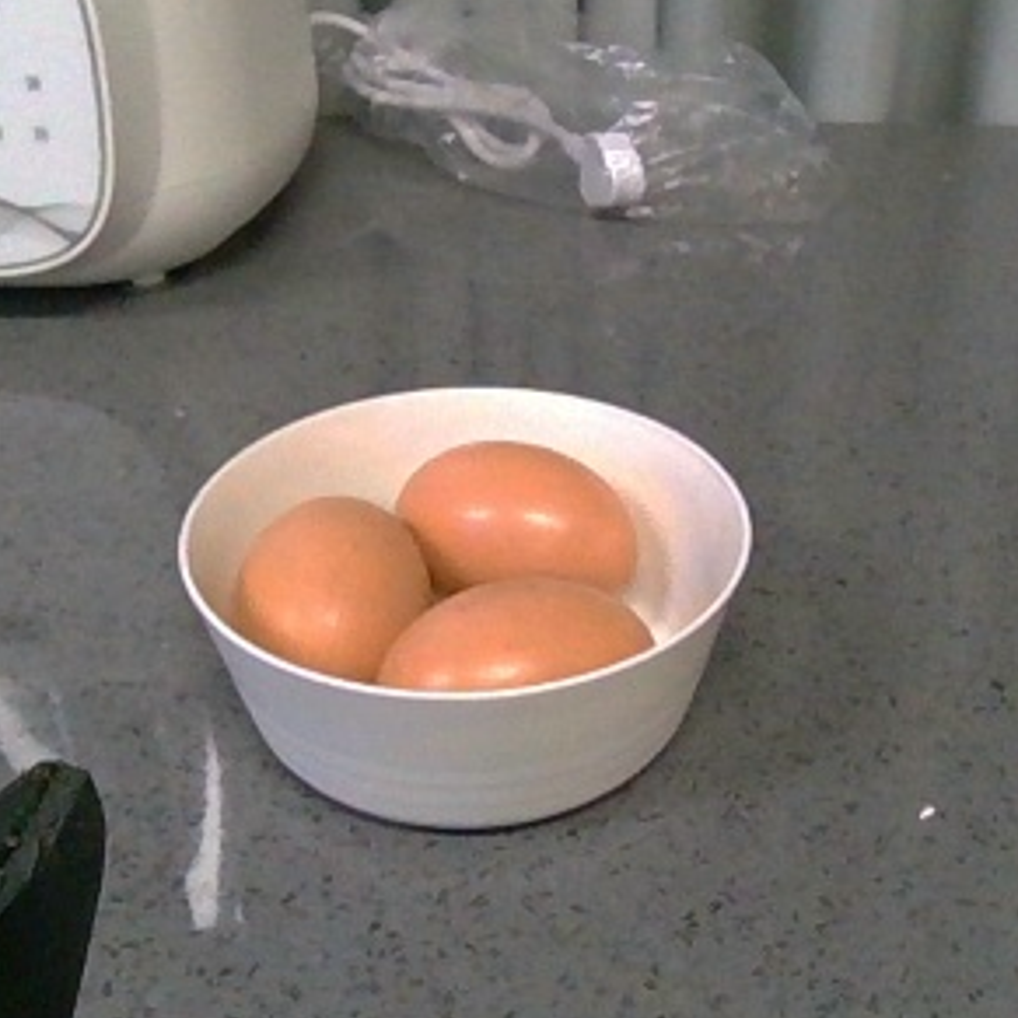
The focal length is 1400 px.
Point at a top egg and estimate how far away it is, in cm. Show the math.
Pixel: (498, 509)
Opposite edges: (400, 514), (631, 518)
Size in pixels = sqrt((631 - 400)^2 + (518 - 514)^2) = 231 px
Actual size ≈ 5.2 cm
Depth = focal length * actual size / size in pixels = 1400 * 5.2 / 231 = 31.5 cm
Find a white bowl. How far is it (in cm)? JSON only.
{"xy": [519, 753], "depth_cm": 25.6}
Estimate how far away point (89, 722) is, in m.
0.310
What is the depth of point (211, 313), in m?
0.502
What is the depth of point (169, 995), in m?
0.246
